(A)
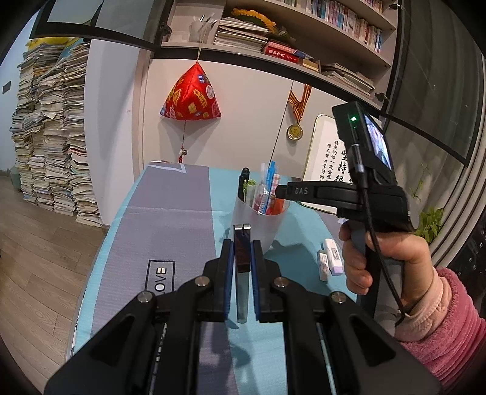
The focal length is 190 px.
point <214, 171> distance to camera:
0.492 m
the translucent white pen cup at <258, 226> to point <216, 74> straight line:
0.552 m
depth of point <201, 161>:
0.713 m
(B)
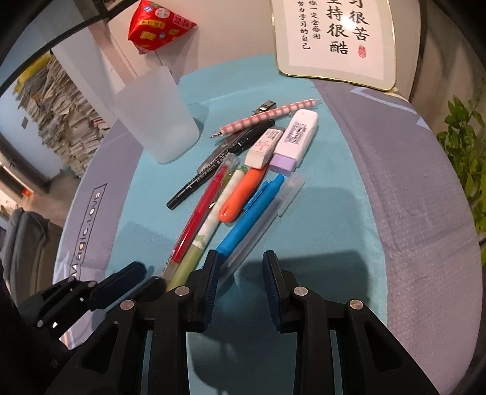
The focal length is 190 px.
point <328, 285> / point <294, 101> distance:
0.206 m
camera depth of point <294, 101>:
0.201 m
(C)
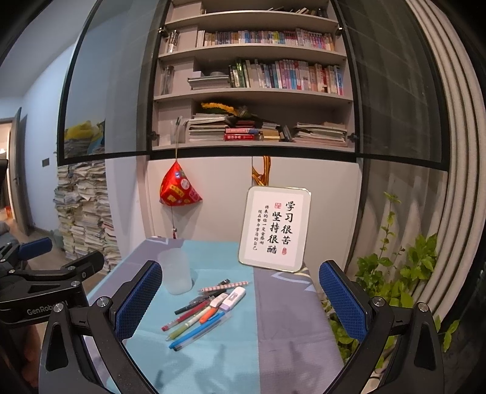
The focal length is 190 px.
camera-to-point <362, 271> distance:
0.484 m
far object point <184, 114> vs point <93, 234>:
point <93, 234>
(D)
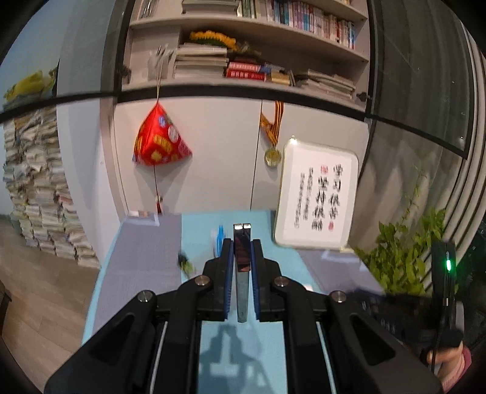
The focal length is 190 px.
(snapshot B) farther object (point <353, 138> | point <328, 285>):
point <353, 138>
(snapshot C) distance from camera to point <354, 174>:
0.774 m
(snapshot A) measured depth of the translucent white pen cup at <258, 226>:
0.239 m
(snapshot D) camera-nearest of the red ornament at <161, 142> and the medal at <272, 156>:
the red ornament
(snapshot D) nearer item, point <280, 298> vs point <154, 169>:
point <280, 298>
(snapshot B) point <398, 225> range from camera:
0.109 m
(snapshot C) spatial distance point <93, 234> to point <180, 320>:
1.187 m
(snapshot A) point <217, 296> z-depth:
0.070 m
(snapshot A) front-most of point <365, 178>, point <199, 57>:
point <365, 178>
